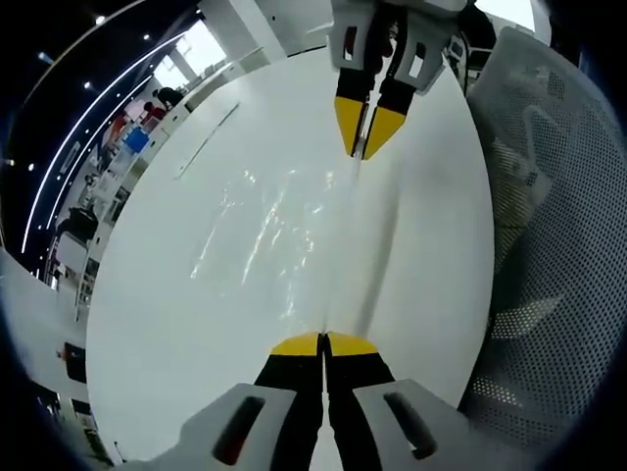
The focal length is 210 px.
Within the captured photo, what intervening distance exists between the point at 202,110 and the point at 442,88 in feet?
3.320

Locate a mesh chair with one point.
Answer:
(549, 216)

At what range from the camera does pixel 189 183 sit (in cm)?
38.1

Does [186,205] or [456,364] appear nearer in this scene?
[456,364]

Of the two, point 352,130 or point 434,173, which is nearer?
point 352,130

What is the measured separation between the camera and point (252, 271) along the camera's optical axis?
0.705 ft

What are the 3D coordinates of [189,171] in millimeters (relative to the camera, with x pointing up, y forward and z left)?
(159, 416, 314)

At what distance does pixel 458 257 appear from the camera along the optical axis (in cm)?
14.9

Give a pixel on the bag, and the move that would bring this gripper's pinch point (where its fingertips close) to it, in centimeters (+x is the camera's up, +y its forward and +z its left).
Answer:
(269, 235), offset (5.2, 10.4, 5.2)

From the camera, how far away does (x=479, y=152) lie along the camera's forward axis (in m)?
0.181

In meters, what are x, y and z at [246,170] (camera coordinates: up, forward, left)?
(0.107, 0.309, 0.117)

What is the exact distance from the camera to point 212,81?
1.959m

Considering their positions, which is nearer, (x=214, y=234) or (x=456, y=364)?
(x=456, y=364)

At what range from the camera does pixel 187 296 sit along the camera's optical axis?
0.235 meters

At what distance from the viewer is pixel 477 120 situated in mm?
196

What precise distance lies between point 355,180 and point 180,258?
281 mm

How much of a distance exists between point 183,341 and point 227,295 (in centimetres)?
10.4

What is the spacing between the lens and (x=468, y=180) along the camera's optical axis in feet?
0.568

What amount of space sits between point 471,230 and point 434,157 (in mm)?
97
